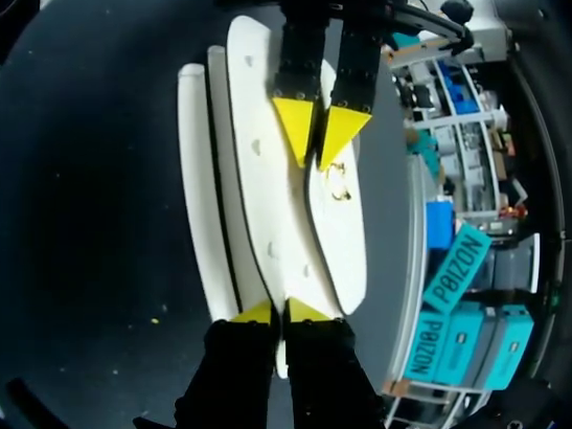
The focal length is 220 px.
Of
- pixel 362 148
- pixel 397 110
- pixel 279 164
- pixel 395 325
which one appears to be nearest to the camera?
pixel 279 164

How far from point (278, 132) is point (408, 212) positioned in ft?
1.588

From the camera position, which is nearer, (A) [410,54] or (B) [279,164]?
(B) [279,164]

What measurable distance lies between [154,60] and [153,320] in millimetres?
161

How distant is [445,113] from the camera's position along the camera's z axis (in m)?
2.127

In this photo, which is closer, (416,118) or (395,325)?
(395,325)

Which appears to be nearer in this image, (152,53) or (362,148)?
(152,53)

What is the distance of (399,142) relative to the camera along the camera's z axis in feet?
1.572

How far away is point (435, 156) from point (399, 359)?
74.40 inches

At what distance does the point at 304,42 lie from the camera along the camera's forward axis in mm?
87

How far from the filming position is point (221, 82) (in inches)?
4.72

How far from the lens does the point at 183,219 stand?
0.390ft

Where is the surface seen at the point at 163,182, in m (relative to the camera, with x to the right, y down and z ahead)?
(-0.068, -0.018, 0.110)

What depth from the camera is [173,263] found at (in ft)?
0.369

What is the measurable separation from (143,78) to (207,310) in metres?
0.152

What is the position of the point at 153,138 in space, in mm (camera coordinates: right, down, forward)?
(-75, -43, 105)

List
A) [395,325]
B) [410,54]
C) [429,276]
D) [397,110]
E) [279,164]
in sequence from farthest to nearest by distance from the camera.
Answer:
[410,54], [429,276], [397,110], [395,325], [279,164]

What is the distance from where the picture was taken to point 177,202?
11.6 cm

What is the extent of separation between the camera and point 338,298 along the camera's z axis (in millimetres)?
145

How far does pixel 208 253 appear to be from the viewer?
12.6 cm

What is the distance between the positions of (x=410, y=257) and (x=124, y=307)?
3.017ft

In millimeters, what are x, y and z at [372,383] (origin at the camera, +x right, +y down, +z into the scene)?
(197, 376, 361)

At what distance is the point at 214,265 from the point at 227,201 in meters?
0.039
